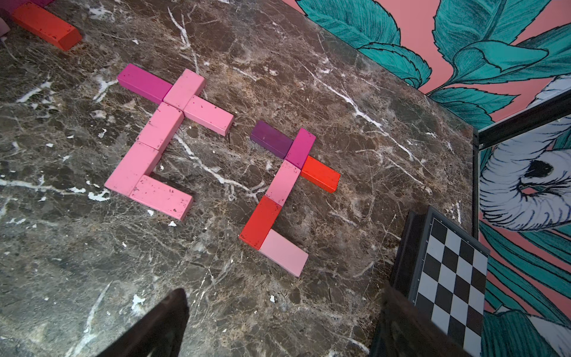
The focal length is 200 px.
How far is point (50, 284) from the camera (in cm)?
19.9
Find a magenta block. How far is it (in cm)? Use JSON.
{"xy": [141, 82], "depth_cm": 26.8}
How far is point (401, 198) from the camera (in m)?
0.356
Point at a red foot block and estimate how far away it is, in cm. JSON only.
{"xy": [258, 226], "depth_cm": 25.9}
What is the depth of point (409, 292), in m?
0.268
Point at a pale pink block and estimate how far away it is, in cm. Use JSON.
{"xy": [276, 248], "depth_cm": 25.7}
